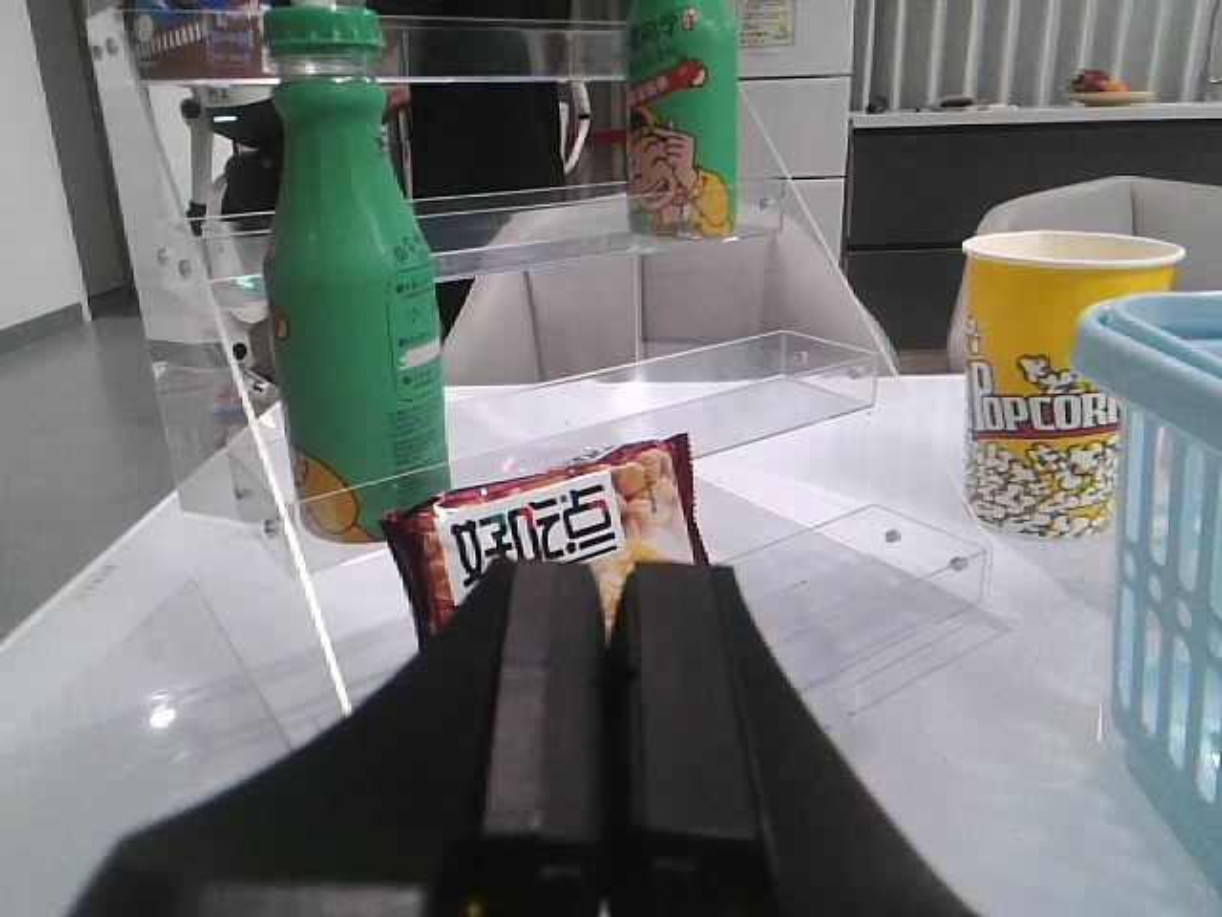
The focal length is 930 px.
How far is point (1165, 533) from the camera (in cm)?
33.9
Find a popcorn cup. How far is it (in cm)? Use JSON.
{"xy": [1041, 425], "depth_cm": 56.5}
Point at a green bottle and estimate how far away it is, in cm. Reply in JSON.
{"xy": [350, 262], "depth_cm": 35.2}
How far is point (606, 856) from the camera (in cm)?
7.2
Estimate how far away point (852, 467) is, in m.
0.72
